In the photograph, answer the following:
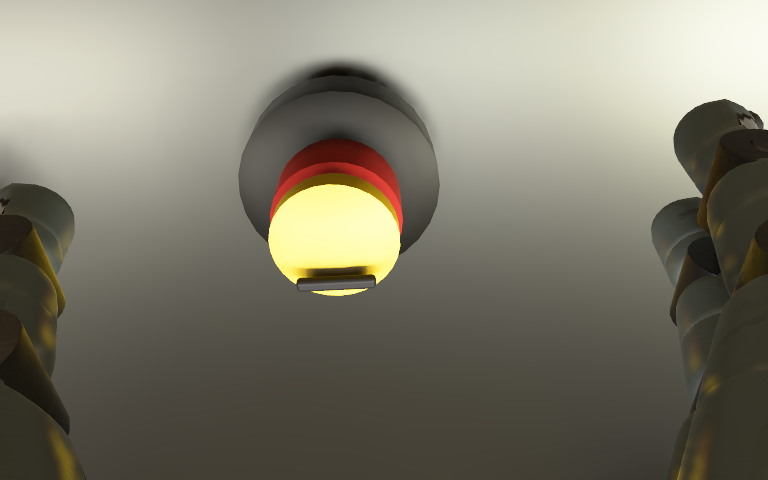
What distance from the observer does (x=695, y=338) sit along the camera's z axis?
0.097 metres

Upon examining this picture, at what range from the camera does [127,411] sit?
0.422m

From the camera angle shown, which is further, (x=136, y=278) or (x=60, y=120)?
(x=136, y=278)

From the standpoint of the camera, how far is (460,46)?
0.288 m

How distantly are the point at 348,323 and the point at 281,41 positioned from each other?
185 millimetres

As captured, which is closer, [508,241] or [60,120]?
[60,120]

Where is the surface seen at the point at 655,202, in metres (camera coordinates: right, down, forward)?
(0.161, -0.022, 0.338)

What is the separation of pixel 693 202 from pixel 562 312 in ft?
0.867

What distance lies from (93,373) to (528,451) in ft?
1.096

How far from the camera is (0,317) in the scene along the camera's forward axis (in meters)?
0.082

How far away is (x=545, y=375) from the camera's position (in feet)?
1.352

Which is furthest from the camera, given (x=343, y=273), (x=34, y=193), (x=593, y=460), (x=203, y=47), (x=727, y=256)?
(x=593, y=460)

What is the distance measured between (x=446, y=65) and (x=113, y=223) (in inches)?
8.38

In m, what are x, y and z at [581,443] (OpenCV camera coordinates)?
(0.157, 0.162, 0.453)

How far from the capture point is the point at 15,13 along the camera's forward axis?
0.275 m

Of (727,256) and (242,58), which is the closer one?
(727,256)

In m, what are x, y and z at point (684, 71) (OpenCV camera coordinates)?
(0.157, -0.088, 0.297)

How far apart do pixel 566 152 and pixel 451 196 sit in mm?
69

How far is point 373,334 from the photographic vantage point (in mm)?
388

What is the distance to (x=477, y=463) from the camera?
46.4 cm

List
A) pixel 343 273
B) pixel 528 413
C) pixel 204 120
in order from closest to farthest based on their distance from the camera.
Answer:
pixel 343 273, pixel 204 120, pixel 528 413

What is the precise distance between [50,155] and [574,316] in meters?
0.334

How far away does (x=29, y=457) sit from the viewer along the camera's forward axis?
6.4 cm
